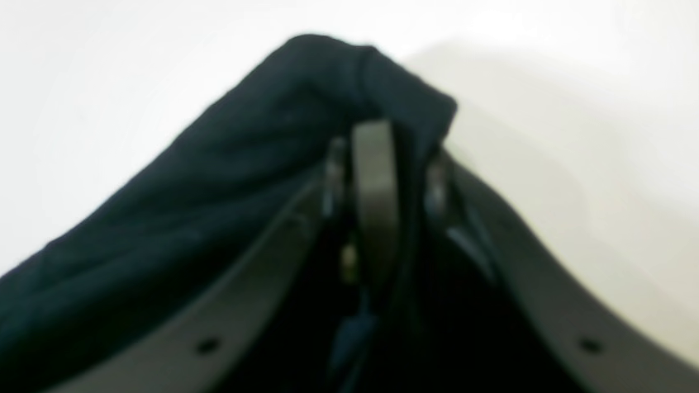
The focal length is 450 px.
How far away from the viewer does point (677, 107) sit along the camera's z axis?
81 millimetres

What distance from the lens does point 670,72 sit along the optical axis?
0.083 meters

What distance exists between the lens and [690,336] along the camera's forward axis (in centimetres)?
7.6

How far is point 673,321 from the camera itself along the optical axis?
3.06 inches

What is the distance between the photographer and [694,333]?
0.248 feet
